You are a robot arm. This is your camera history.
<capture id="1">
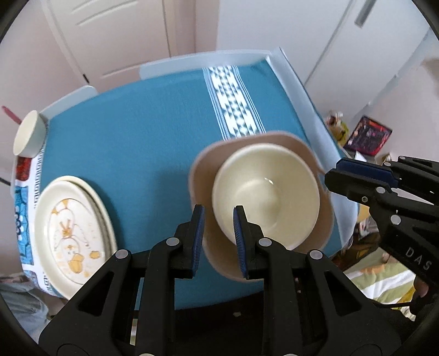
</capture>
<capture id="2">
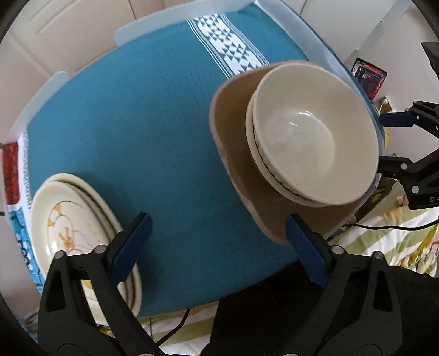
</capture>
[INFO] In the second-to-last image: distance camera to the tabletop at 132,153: 0.249 m.
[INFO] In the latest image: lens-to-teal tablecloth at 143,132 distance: 0.180 m.
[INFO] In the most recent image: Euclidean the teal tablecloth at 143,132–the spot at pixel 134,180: 0.058 m.
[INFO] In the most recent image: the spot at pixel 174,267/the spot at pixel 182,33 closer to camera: The spot at pixel 174,267.
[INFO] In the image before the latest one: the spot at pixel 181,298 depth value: 0.188 m.
